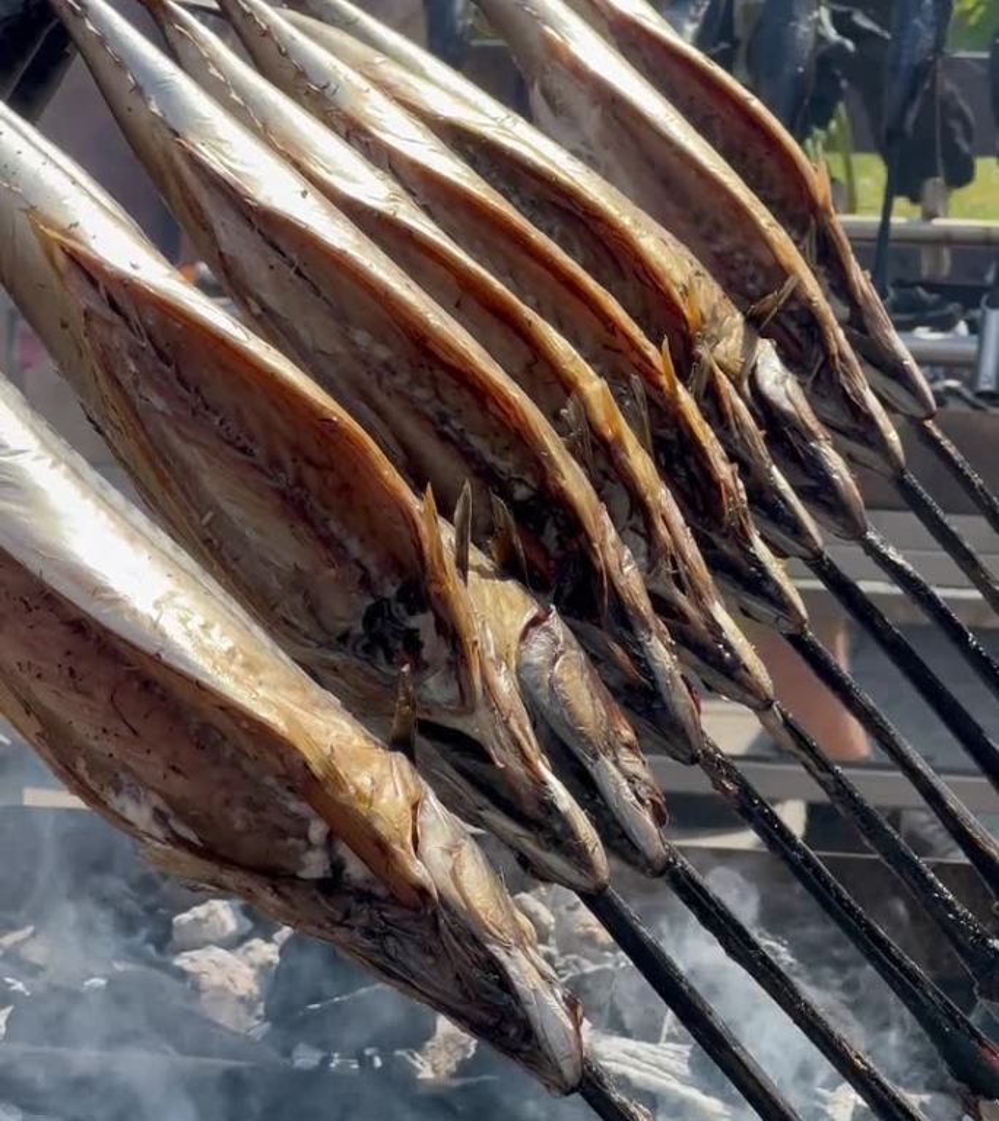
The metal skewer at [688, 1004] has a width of 0.8 centimetres.
